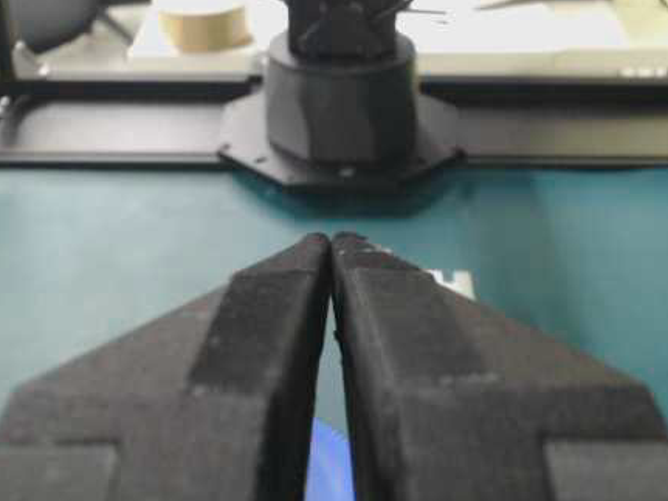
Query: Say how much deeper the surface at (363, 58) sits than the surface at (493, 335). [inches] Just the number.
Result: 24.7
Query: depth of the surface at (160, 453)
[inches] Just the number.
Result: 3.1
Query: Estimate depth: the surface at (115, 132). [inches] Just the number.
Result: 35.5
Query: What is the distance between the camera and the surface at (332, 430)? [inches] Just the number.
Result: 20.4
